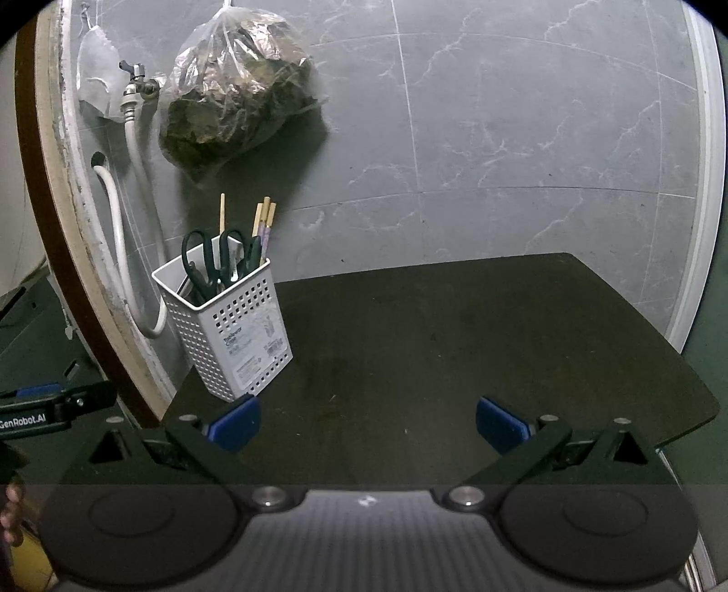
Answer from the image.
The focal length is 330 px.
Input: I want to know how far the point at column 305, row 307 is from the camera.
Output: Roughly 575 millimetres.
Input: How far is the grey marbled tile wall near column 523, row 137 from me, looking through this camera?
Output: Roughly 523 millimetres.
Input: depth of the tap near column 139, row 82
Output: Roughly 388 millimetres.
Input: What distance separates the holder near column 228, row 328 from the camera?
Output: Roughly 336 millimetres.
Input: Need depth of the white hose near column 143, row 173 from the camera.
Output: Roughly 467 millimetres.
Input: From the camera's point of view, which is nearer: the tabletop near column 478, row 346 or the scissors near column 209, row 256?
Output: The scissors.
